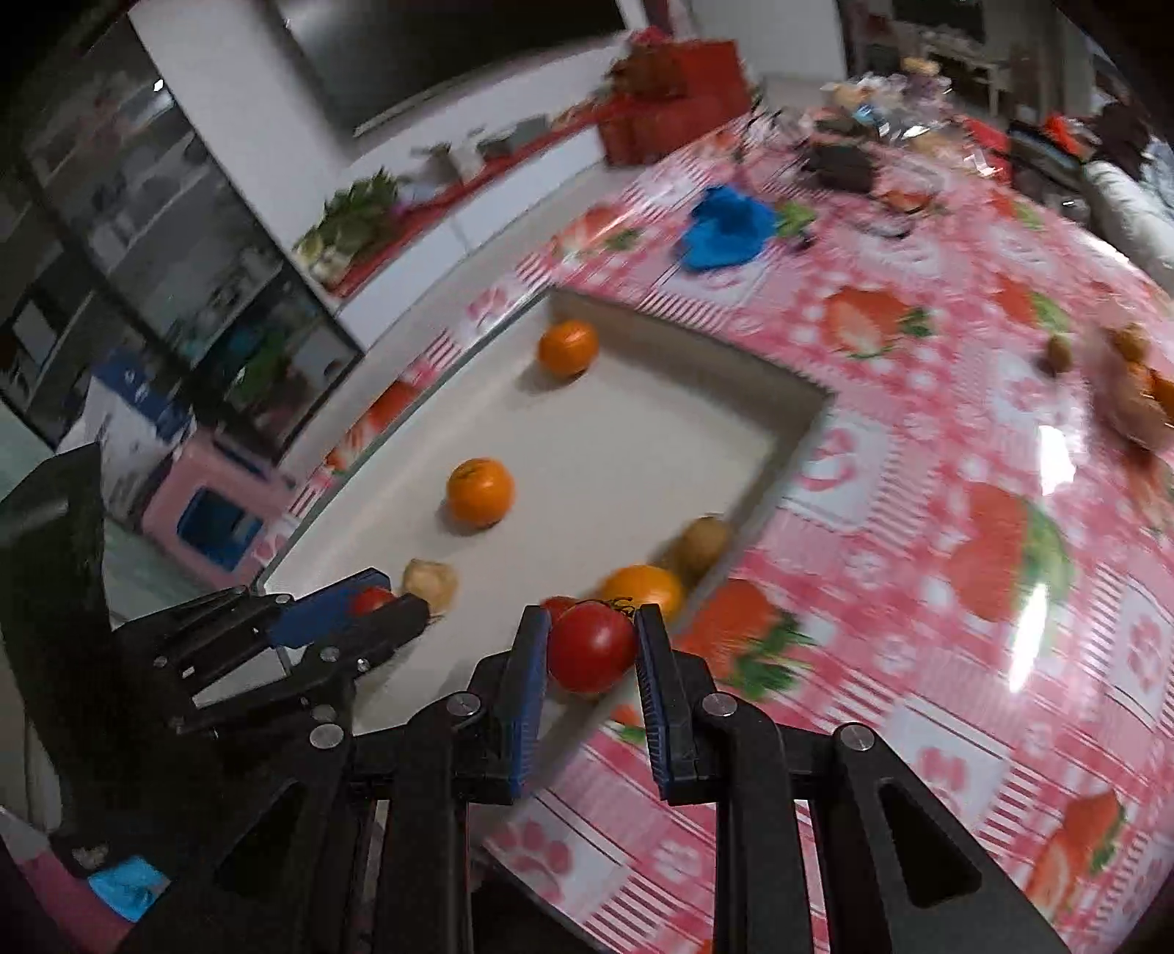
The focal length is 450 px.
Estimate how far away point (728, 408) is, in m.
0.232
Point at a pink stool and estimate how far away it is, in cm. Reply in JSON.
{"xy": [218, 472], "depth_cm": 81.8}
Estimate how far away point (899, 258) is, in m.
0.259
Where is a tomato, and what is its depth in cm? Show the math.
Pixel: (593, 637)
Endpoints: (557, 683), (621, 613)
Size in pixels = sqrt((621 - 557)^2 + (683 - 613)^2) = 95 px
Physical size ≈ 2.6 cm
Distance = focal length * physical size / size in pixels = 450 * 2.6 / 95 = 12.3 cm
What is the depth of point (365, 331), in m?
1.313
